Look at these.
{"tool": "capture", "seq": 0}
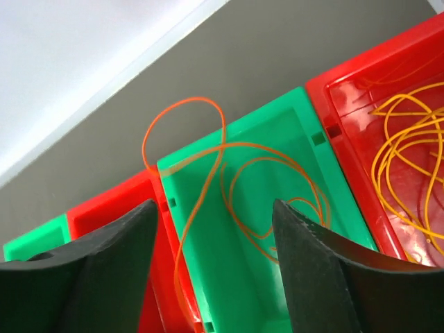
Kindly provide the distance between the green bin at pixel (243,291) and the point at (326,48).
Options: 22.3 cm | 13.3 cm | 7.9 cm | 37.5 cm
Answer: 22.3 cm
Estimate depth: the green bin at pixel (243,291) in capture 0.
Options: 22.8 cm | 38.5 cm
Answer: 22.8 cm
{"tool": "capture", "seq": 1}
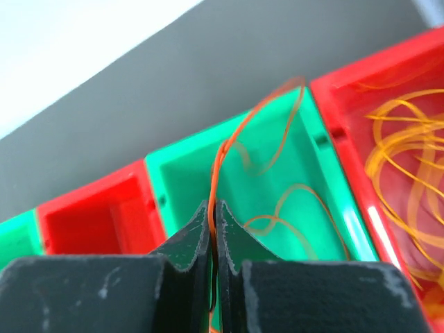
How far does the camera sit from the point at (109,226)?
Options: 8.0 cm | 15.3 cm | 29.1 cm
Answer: 29.1 cm
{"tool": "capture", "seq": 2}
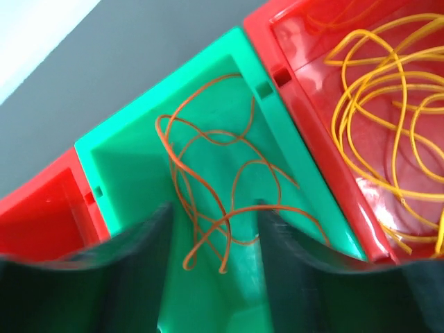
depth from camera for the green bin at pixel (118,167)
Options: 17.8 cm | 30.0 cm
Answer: 17.8 cm
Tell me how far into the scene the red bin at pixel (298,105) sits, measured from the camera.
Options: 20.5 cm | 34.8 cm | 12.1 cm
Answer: 12.1 cm
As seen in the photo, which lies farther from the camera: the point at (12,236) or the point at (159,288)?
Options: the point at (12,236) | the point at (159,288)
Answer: the point at (12,236)
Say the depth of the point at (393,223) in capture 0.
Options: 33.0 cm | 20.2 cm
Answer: 20.2 cm
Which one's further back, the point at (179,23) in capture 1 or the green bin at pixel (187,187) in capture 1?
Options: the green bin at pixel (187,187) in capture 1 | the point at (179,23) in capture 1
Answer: the point at (179,23) in capture 1
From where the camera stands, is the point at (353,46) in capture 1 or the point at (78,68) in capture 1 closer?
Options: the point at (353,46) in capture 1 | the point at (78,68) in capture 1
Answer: the point at (353,46) in capture 1
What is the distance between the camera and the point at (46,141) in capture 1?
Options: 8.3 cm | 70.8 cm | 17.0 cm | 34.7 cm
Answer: 34.7 cm
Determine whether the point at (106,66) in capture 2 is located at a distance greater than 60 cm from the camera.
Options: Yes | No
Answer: No
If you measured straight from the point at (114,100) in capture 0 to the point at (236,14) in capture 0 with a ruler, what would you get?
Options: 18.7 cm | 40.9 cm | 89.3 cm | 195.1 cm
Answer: 18.7 cm
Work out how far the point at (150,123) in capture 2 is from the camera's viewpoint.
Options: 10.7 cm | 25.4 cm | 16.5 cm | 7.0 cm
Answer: 16.5 cm
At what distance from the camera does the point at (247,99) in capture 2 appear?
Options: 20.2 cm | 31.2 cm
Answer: 20.2 cm
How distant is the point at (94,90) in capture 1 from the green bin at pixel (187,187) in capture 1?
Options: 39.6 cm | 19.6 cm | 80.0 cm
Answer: 19.6 cm
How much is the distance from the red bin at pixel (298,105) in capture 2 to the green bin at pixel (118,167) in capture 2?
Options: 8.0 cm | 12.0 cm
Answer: 12.0 cm
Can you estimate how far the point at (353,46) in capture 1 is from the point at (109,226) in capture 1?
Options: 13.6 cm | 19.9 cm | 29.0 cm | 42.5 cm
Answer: 29.0 cm
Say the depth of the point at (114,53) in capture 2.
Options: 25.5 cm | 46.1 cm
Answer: 25.5 cm
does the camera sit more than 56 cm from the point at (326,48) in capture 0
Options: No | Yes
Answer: No
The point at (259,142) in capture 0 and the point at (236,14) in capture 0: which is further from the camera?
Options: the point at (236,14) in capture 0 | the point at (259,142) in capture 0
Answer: the point at (236,14) in capture 0
